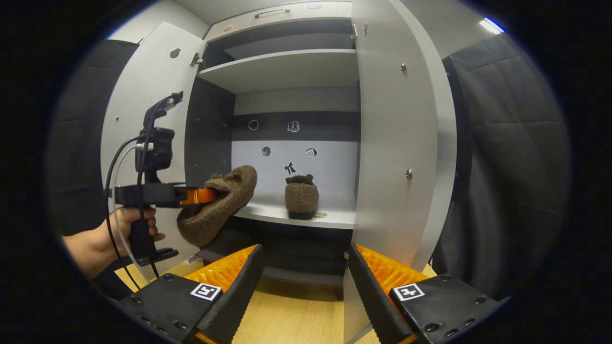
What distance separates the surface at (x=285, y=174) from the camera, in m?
0.645 meters
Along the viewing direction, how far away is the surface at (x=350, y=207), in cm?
45.1 centimeters
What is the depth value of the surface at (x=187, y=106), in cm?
38.6 centimeters
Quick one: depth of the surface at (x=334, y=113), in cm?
58.2 centimeters
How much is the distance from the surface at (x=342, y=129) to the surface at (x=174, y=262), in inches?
28.2 inches
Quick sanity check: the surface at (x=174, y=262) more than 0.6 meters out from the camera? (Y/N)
N
